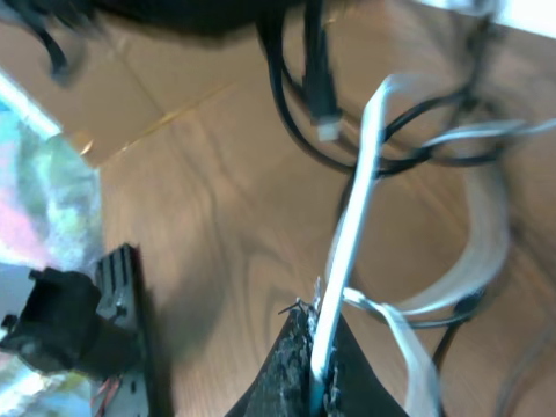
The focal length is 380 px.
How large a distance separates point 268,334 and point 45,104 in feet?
2.263

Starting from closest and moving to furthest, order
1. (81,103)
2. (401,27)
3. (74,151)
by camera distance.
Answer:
(401,27), (81,103), (74,151)

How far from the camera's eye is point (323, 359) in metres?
0.072

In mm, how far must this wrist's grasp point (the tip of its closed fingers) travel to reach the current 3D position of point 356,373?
30

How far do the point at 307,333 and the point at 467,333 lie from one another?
1.056 ft

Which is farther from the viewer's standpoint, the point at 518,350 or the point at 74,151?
the point at 74,151

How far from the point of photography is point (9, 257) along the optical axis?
3.178ft

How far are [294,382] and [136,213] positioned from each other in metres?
0.692

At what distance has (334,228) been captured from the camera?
0.490 m

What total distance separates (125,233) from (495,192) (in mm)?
585

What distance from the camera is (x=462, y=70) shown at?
1.923 feet

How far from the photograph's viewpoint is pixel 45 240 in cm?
97.7

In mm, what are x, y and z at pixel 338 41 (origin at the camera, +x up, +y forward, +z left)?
(372, 822, -136)

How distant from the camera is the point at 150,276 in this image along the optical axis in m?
0.582

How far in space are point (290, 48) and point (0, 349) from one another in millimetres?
776

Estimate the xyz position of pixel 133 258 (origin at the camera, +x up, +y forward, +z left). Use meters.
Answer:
(-0.079, 0.607, 0.224)

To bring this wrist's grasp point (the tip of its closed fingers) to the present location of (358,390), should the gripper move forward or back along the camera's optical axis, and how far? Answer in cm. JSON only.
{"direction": "back", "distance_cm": 3.4}

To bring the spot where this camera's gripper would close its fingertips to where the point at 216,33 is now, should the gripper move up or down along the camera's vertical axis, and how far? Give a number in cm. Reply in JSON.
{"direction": "up", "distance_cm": 9.0}

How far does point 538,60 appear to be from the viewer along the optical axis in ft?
1.739

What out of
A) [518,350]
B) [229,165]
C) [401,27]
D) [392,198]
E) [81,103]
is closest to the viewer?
[518,350]

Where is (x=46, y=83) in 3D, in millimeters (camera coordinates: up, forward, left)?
(249, 781, 460)

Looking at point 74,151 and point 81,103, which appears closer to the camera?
point 81,103

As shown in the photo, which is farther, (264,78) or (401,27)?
(264,78)

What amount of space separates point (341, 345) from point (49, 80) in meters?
0.890

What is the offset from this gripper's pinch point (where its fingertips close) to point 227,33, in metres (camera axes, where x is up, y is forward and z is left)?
(0.091, 0.027, 0.023)

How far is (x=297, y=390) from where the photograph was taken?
0.214 ft

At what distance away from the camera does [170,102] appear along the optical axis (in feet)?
2.899
